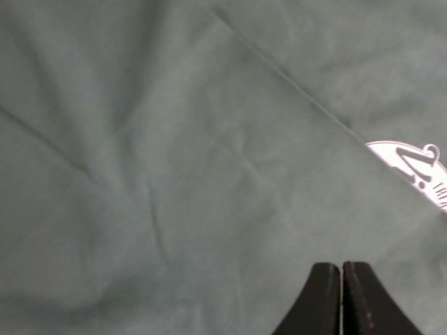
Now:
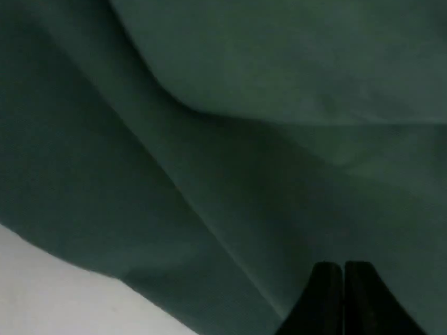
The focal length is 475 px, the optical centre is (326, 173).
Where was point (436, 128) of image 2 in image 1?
out of view
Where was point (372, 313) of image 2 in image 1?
on the gripper
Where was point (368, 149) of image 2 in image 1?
out of view
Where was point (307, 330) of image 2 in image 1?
on the gripper
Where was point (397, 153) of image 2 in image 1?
out of view
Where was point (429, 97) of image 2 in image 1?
out of view
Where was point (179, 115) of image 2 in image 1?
out of view
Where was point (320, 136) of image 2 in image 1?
out of view
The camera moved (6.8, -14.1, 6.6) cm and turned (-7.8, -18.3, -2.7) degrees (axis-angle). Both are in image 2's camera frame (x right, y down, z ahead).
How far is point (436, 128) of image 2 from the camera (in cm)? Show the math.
Match in image 1: out of view, so can't triangulate
Estimated depth ≈ 15.4 cm
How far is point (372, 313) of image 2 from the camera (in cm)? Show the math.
Match in image 1: it moves with the camera, so can't triangulate
Estimated depth ≈ 8.8 cm
